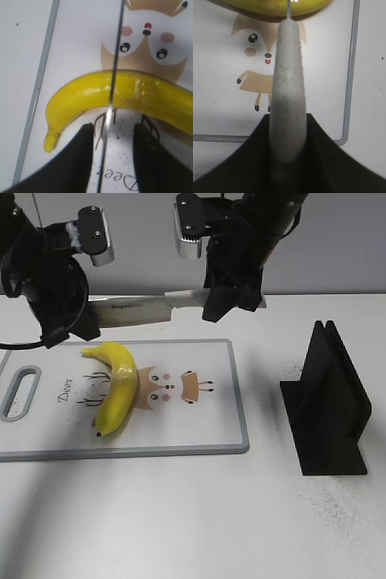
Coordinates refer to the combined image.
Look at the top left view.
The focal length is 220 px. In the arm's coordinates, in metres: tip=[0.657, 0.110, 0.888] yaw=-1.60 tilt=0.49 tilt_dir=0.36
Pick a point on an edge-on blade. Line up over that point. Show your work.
Edge-on blade: at (119, 35)
Going straight down, the gripper lands at: (131, 124)
Offset right in the image ≈ -0.013 m
Offset up in the image ≈ 0.091 m
Image right, in the arm's axes = (cos(yaw), sin(yaw)) = (cos(-1.60), sin(-1.60)) = (-0.029, -1.000)
Image up, in the arm's axes = (-sin(yaw), cos(yaw)) = (1.000, -0.029)
Move = offset right × image right + offset up × image up = -0.013 × (-0.029, -1.000) + 0.091 × (1.000, -0.029) = (0.091, 0.010) m
New position = tip + move = (0.657, 0.110) + (0.091, 0.010) = (0.748, 0.120) m
Length of the move = √(0.091² + 0.010²) = 0.092 m
Lined up before moving (within 0.02 m)? 0.092 ≥ 0.02, so no
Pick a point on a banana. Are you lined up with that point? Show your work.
Banana: at (143, 98)
Going straight down, the gripper lands at: (131, 124)
Offset right in the image ≈ 0.014 m
Offset up in the image ≈ 0.025 m
Image right, in the arm's axes = (cos(yaw), sin(yaw)) = (cos(-1.60), sin(-1.60)) = (-0.029, -1.000)
Image up, in the arm's axes = (-sin(yaw), cos(yaw)) = (1.000, -0.029)
Move = offset right × image right + offset up × image up = 0.014 × (-0.029, -1.000) + 0.025 × (1.000, -0.029) = (0.025, -0.015) m
New position = tip + move = (0.657, 0.110) + (0.025, -0.015) = (0.682, 0.095) m
Length of the move = √(0.025² + (-0.015)²) = 0.029 m
Lined up (within 0.02 m)? 0.029 ≥ 0.02, so no
